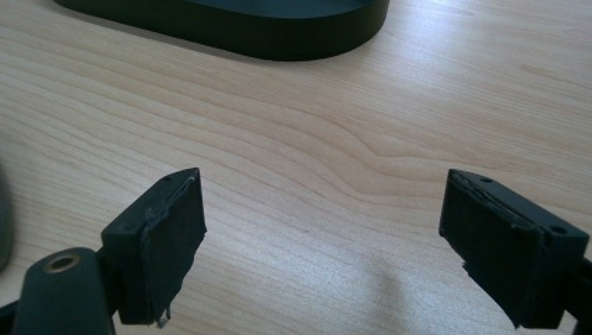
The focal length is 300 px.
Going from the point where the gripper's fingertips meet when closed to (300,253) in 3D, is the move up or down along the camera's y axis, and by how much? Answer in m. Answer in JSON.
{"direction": "down", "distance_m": 0.030}

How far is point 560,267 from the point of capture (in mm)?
62

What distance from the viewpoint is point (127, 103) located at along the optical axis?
17.6cm

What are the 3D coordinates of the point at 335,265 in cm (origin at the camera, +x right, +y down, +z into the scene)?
(1.7, 4.2, 12.8)

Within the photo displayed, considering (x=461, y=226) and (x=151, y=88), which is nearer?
(x=461, y=226)

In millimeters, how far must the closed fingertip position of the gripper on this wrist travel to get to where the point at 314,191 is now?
35

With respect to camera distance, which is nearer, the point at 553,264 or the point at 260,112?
the point at 553,264

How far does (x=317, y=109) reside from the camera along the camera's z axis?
17.6cm

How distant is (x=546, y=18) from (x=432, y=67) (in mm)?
117

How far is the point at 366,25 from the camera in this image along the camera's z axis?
0.199 metres

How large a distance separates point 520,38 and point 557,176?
0.390ft

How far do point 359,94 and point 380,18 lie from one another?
6.8 centimetres

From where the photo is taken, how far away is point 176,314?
11.7 cm

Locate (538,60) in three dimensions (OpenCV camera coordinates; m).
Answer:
(0.164, -0.072, 0.203)

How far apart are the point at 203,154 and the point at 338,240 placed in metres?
0.081

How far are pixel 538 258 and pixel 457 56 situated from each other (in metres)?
0.180

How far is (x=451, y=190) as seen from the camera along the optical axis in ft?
0.284

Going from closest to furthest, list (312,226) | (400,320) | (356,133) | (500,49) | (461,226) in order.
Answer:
(461,226) < (400,320) < (312,226) < (356,133) < (500,49)

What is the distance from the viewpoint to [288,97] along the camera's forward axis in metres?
0.181

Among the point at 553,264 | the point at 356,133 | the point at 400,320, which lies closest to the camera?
the point at 553,264

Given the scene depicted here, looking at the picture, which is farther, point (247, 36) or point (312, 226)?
point (247, 36)

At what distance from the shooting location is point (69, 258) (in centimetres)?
6.1

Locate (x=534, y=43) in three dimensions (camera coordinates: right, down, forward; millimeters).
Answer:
(168, -87, 212)

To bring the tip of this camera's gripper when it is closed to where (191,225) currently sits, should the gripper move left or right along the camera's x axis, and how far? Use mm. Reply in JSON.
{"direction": "left", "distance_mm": 37}

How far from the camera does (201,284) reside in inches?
4.84

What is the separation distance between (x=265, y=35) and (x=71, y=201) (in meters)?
0.137

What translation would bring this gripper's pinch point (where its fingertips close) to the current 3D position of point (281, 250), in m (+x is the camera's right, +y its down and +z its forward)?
(-0.015, 0.029, 0.019)
